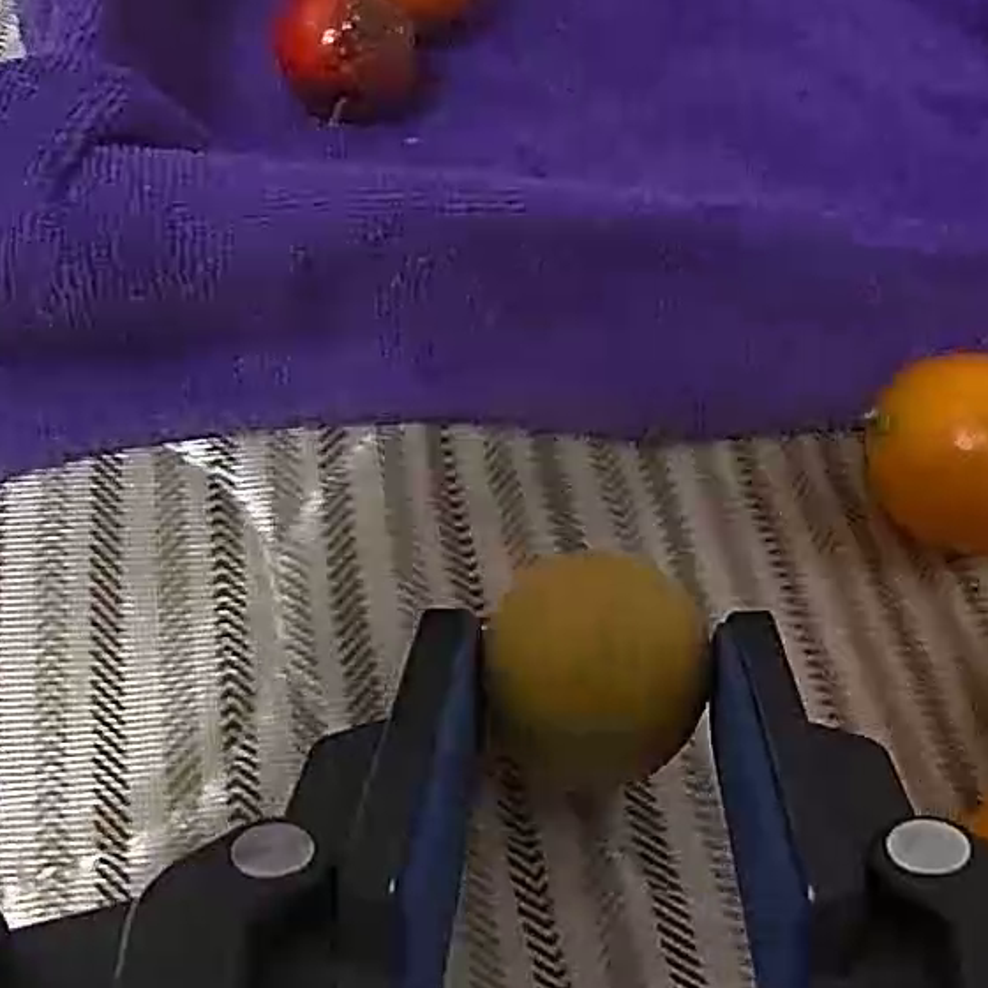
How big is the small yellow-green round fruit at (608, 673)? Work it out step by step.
Actual size ~ 2.3 cm
Edges: (487, 673), (706, 673)
Size in the image = 706 - 487 = 219 px
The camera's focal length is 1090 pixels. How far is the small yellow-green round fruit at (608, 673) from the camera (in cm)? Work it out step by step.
Depth = focal length * actual size / size in the image = 1090 * 2.3 / 219 = 11.4 cm
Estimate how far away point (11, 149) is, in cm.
11.3
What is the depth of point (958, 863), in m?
0.075
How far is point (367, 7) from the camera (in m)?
0.174
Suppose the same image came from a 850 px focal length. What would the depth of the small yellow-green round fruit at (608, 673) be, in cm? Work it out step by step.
Depth = focal length * actual size / size in the image = 850 * 2.3 / 219 = 8.9 cm
